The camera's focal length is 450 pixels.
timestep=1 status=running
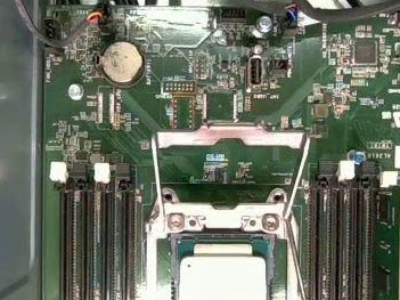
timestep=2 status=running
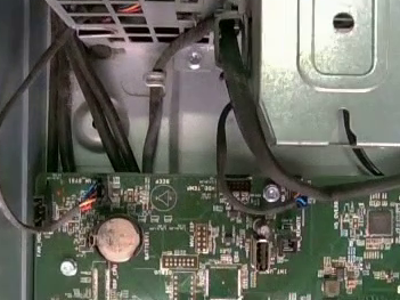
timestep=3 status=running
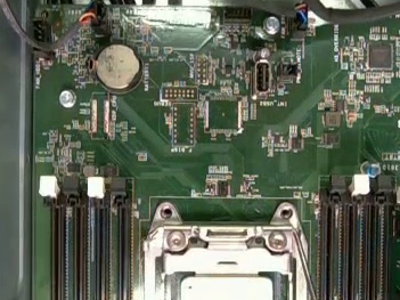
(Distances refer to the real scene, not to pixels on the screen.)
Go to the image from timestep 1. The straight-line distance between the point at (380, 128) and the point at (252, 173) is seven centimetres.
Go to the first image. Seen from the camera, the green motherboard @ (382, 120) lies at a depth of twenty-three centimetres.
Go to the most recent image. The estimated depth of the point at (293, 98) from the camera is twenty-one centimetres.
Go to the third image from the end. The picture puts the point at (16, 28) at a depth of twenty centimetres.
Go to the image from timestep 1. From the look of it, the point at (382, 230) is twenty-one centimetres from the camera.
